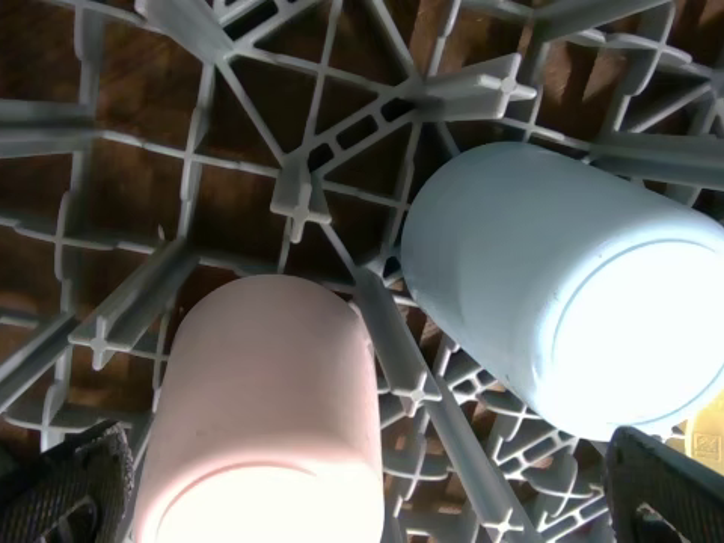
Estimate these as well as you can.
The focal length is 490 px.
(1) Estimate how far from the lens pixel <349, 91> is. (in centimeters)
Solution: 18.0 cm
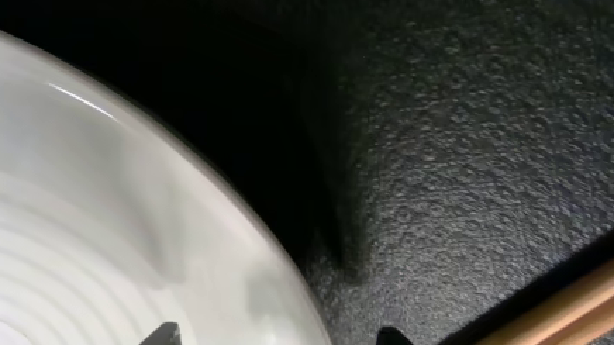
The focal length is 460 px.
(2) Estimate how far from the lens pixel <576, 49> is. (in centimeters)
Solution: 8.5 cm
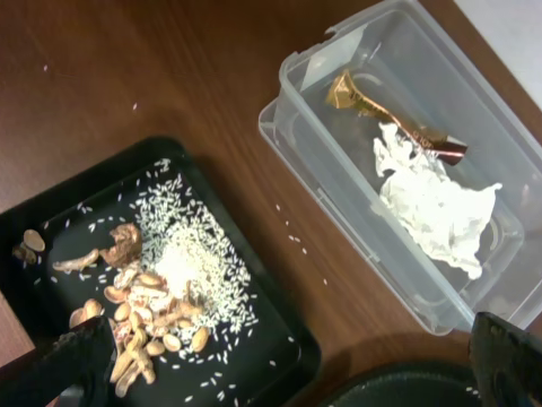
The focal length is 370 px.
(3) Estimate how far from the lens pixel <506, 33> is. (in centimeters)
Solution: 49.1 cm
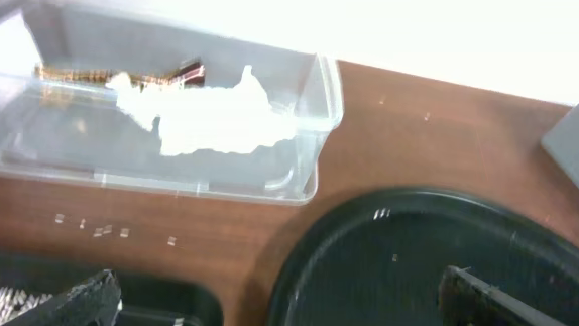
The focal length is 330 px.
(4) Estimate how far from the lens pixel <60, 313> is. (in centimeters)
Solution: 6.8 cm
